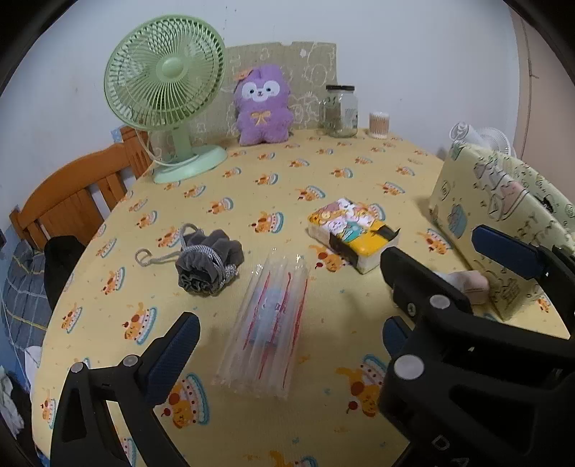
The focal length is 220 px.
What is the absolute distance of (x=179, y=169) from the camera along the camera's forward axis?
1.220 ft

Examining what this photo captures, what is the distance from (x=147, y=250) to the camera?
20.9 centimetres

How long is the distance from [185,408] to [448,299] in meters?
0.152

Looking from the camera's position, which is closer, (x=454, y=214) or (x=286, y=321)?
(x=286, y=321)

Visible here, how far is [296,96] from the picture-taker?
19.95 inches

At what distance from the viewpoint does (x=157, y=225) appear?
259 millimetres

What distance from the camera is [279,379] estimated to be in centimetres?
10.9

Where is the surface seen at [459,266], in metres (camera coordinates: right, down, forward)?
(0.166, 0.015, 0.170)

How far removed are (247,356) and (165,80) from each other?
1.214ft

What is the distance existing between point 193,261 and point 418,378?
149mm

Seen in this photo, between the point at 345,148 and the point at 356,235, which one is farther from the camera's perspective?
the point at 345,148

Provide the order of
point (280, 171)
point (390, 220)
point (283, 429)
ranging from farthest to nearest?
point (280, 171), point (390, 220), point (283, 429)

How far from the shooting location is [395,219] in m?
0.229

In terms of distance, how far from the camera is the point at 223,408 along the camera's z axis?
4.16 inches

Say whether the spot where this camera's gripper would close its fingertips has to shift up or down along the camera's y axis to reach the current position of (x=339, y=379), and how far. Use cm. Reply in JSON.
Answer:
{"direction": "down", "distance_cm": 4.3}

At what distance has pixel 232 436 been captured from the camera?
0.302 feet

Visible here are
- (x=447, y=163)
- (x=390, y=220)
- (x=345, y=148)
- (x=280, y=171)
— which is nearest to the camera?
(x=447, y=163)

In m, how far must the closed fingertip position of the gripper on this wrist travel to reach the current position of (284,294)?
0.017

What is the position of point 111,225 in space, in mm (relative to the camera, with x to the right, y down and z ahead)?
(-298, -44, 278)

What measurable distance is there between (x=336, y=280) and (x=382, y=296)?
0.039 m

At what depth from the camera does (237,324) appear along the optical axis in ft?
0.456

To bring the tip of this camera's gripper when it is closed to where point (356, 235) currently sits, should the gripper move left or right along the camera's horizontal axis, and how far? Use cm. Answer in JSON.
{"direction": "right", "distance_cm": 5.4}

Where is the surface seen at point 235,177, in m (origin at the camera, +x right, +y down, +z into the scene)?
(-0.089, -0.120, 0.340)

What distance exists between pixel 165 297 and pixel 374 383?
0.178 metres

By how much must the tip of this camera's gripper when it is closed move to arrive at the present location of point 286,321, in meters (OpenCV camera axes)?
(-0.002, 0.009, 0.003)

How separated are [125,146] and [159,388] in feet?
2.223
